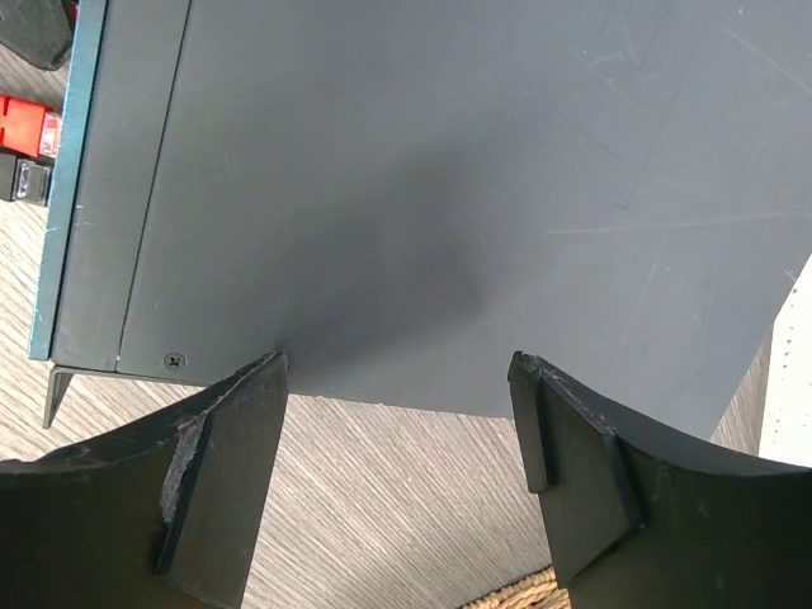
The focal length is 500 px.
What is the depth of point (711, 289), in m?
0.21
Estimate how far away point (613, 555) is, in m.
0.08
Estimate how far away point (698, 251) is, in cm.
20.2
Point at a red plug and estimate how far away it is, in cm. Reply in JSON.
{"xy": [29, 126], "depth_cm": 12.7}
